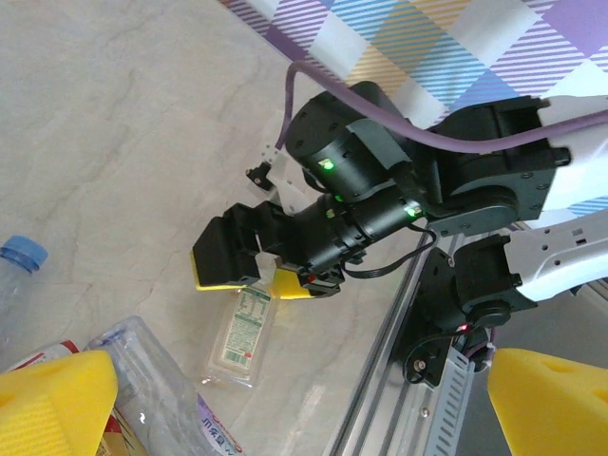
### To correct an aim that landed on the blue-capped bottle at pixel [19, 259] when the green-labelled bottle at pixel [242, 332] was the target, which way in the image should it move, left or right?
right

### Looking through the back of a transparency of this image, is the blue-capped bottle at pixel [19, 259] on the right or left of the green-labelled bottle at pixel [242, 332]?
right

